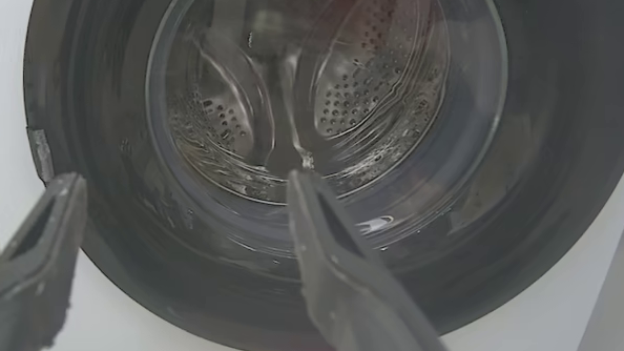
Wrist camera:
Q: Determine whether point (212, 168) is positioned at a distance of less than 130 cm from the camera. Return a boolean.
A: True
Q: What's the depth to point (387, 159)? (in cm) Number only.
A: 54.5
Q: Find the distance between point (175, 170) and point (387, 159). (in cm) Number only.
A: 21.2
